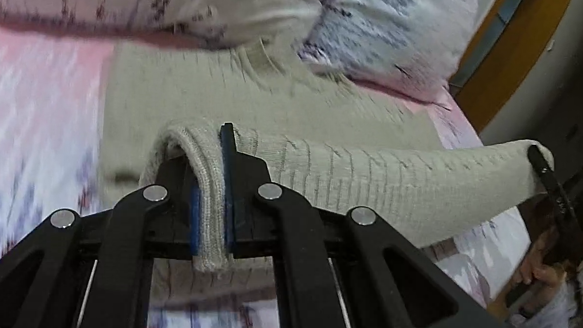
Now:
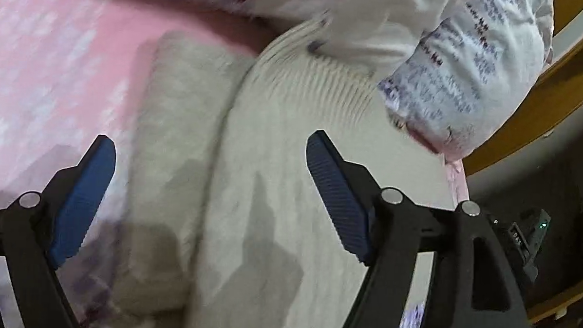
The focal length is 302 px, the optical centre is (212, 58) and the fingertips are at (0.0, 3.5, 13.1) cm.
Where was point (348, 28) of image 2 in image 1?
[233, 10]
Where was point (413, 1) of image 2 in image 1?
out of view
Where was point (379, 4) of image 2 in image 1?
out of view
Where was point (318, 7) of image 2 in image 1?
[199, 3]
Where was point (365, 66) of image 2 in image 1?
[262, 35]
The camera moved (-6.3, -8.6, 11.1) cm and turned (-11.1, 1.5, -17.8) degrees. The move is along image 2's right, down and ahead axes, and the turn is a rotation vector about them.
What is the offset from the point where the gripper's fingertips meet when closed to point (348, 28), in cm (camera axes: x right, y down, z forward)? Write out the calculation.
Same point in image 1: (233, 10)
Lens distortion: too large to triangulate
Depth by eye ≈ 20.9 cm
Right of the camera ≈ 10.2 cm
Down from the camera ≈ -2.3 cm
From the fingertips = (right, down, depth) - fingertips = (10.2, -2.3, 20.9) - (0.0, 3.5, 13.1) = (10.2, -5.8, 7.8) cm
If I closed now, would that point be between the fingertips? no
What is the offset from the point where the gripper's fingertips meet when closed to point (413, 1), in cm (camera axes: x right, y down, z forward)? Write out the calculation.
Same point in image 1: out of view, so can't triangulate
Depth by eye ≈ 18.7 cm
Right of the camera ≈ 15.1 cm
Down from the camera ≈ -4.3 cm
From the fingertips = (right, down, depth) - fingertips = (15.1, -4.3, 18.7) - (0.0, 3.5, 13.1) = (15.1, -7.8, 5.6) cm
If I closed now, would that point be between the fingertips? no
